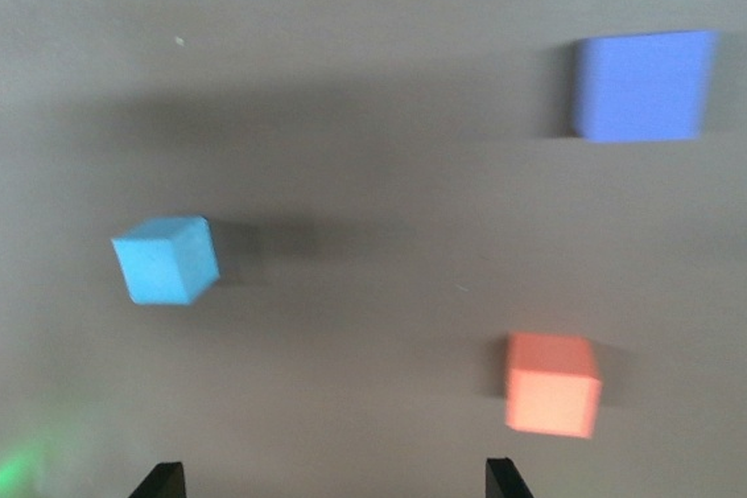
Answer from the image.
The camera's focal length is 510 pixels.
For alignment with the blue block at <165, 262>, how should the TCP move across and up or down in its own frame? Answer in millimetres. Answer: You'd move 161 mm left and 46 mm up.
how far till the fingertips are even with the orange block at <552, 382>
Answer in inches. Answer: Still 9.3 in.
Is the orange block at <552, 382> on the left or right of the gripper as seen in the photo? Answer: That's right.
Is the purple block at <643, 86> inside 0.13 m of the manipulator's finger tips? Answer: Nope
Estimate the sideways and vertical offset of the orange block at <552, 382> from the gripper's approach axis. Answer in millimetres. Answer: Move 158 mm right and 47 mm down.
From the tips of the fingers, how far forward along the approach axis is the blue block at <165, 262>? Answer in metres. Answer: Around 0.279 m to go.
